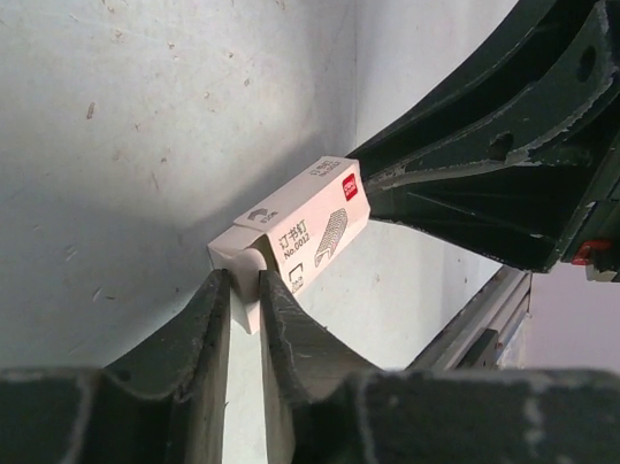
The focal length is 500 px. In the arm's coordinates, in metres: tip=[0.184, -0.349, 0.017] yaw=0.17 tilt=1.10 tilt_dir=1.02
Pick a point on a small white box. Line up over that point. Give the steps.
Small white box: at (295, 230)
Spot straight below the gripper: (215, 276)
Gap right in the picture ≈ 0.019 m
Gap up in the picture ≈ 0.014 m
Picture right, in the arm's axes = (cos(yaw), sin(yaw)) = (cos(0.17), sin(0.17)) = (0.986, 0.169)
Picture up, in the arm's axes = (-sin(yaw), cos(yaw)) = (-0.169, 0.986)
Move = gap right · picture right + gap up · picture up = 0.019 · (0.986, 0.169) + 0.014 · (-0.169, 0.986) = (0.016, 0.017) m
New position = tip + move = (0.184, -0.349) + (0.016, 0.017) = (0.200, -0.332) m
Distance to move = √(0.016² + 0.017²) = 0.023 m
Lined up before moving (within 0.02 m)? 0.023 ≥ 0.02, so no
